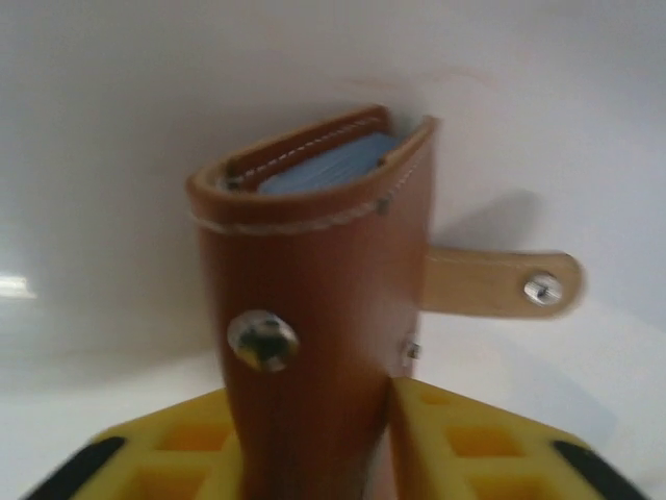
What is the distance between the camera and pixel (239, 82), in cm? 8.5 cm
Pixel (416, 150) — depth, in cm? 9.3 cm
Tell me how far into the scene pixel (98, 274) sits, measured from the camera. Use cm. 8.7 cm
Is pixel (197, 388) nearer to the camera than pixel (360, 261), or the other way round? Pixel (360, 261)
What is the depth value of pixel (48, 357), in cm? 8.9 cm
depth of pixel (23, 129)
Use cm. 7.3 cm
